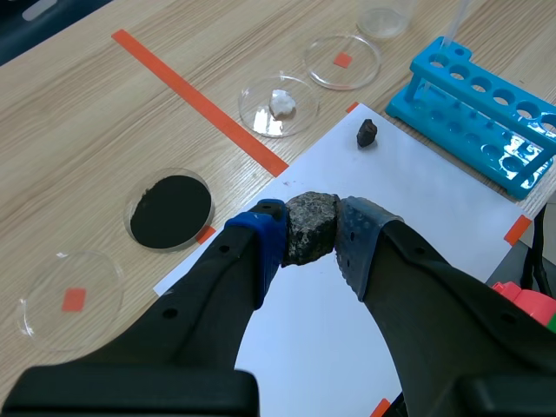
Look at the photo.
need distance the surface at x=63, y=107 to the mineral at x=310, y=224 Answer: 40.0 cm
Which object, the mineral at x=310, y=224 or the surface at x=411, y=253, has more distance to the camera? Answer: The mineral at x=310, y=224
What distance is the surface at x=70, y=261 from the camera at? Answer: 31.9 cm
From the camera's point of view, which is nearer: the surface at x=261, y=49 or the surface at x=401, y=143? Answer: The surface at x=401, y=143
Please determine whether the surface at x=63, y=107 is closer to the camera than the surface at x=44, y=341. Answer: Nope
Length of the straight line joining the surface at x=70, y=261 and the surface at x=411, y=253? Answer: 32.4 cm
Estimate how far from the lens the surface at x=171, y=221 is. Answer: 32.9 cm
